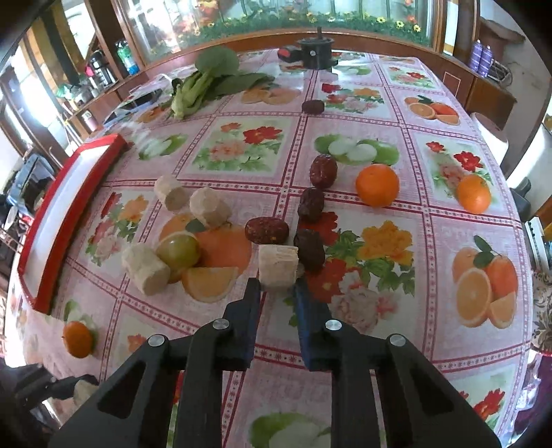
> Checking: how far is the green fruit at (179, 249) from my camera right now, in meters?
About 0.140 m from the camera.
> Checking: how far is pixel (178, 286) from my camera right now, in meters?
About 0.145 m from the camera.
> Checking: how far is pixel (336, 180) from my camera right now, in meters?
About 0.169 m from the camera.
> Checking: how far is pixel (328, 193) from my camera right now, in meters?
About 0.164 m from the camera.
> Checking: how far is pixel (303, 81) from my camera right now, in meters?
About 0.280 m from the camera.
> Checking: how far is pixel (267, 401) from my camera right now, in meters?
About 0.099 m from the camera.
